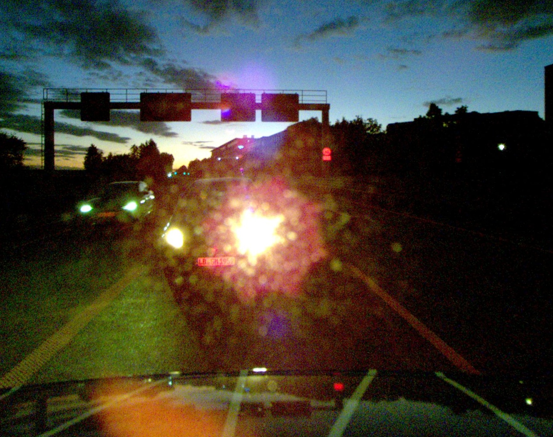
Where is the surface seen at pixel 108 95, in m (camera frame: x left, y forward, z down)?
(12.75, 27.20, -9.29)

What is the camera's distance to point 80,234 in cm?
1123

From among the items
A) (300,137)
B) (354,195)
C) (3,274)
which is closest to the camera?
(3,274)

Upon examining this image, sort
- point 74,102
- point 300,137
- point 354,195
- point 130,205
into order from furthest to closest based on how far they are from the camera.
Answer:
1. point 300,137
2. point 74,102
3. point 354,195
4. point 130,205

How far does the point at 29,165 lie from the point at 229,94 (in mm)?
16043

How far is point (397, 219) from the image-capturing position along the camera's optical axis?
12.5 meters

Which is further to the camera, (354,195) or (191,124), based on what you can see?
(191,124)

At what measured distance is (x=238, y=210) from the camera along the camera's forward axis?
684cm

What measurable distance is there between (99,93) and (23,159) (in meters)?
7.68

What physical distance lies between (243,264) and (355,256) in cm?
332

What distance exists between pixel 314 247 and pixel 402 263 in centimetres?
211

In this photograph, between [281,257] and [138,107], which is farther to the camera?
[138,107]

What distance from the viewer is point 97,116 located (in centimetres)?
2815

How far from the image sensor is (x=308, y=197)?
23.4 meters

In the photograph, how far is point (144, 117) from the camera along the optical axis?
28566 millimetres

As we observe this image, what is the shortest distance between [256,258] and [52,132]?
28.6 meters

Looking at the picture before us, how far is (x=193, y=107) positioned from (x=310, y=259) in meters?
23.7

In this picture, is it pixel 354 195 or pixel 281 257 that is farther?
pixel 354 195

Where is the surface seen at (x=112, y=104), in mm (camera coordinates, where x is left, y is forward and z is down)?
(12407, 27301, -8608)

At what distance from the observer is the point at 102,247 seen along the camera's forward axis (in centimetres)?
908

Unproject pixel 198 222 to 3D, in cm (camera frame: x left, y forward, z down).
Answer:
(120, 582, 7)

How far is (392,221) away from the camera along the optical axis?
12.2 meters

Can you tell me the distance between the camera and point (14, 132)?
2467 cm
